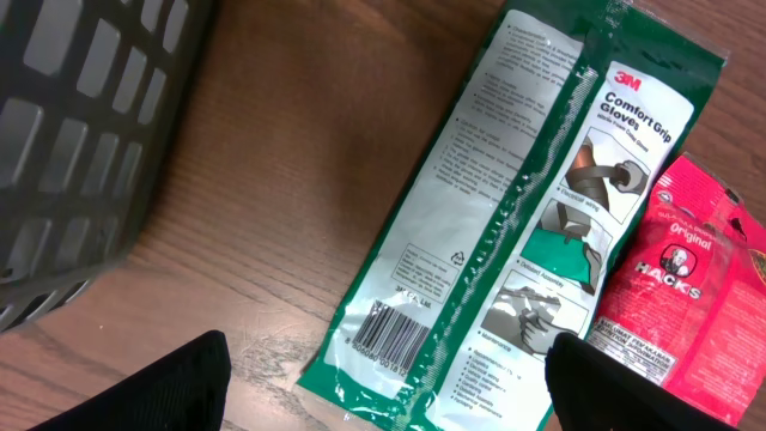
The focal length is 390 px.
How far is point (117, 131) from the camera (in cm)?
16.4
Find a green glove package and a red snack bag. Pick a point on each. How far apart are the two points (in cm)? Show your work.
Green glove package: pixel (589, 84), depth ≈ 23.0 cm
Red snack bag: pixel (679, 328), depth ≈ 21.3 cm
Gap in the image plane ≈ 14.7 cm
Depth gap = 23.0 - 21.3 = 1.7 cm
Distance = √(gap in the image plane² + depth gap²) = √(14.7² + 1.7²) = 14.8 cm
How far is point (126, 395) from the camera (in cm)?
6.3
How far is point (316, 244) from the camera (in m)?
0.237
